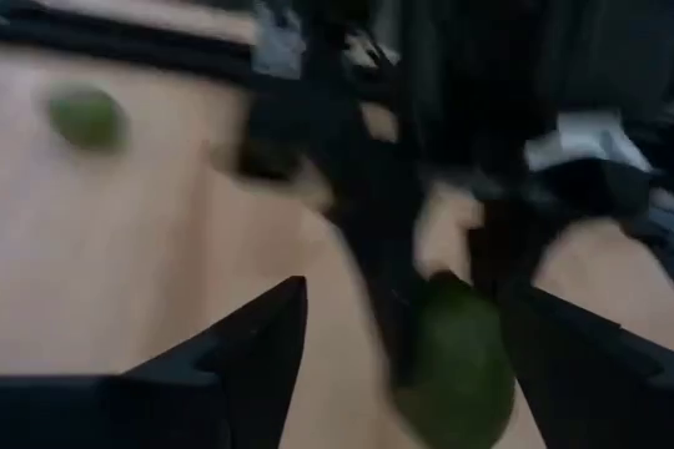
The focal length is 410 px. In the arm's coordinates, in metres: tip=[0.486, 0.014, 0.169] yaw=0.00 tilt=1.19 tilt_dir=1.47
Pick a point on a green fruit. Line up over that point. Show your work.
Green fruit: pixel (85, 111)
Where the gripper would land: below the image
Offset right in the image ≈ -0.218 m
Offset up in the image ≈ 0.229 m
Image right, in the arm's axes = (cos(yaw), sin(yaw)) = (cos(0.00), sin(0.00)) = (1.000, 0.000)
Image up, in the arm's axes = (-sin(yaw), cos(yaw)) = (0.000, 1.000)
Move = offset right × image right + offset up × image up = -0.218 × (1.000, 0.000) + 0.229 × (0.000, 1.000) = (-0.218, 0.229) m
Target = tip + move = (0.486, 0.014) + (-0.218, 0.229) = (0.268, 0.243) m
Length of the move = √((-0.218)² + 0.229²) = 0.316 m
Already lined up (within 0.02 m)? 0.316 ≥ 0.02, so no
